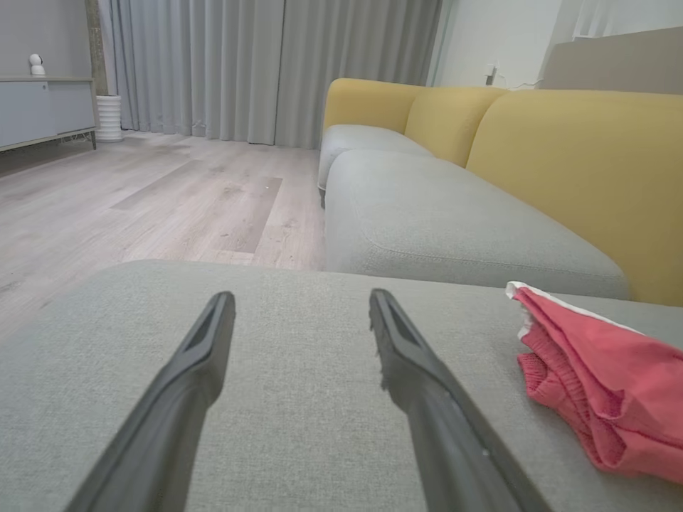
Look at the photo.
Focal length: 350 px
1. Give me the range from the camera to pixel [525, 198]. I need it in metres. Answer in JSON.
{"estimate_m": 1.188}
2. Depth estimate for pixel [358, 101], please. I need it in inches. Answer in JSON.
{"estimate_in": 108.1}
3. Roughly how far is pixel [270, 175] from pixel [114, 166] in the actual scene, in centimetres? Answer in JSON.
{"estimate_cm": 103.6}
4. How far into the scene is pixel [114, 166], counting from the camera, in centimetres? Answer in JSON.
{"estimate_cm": 213.3}
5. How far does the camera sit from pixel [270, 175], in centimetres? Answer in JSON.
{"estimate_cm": 244.0}
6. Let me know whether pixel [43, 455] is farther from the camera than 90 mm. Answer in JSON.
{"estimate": true}
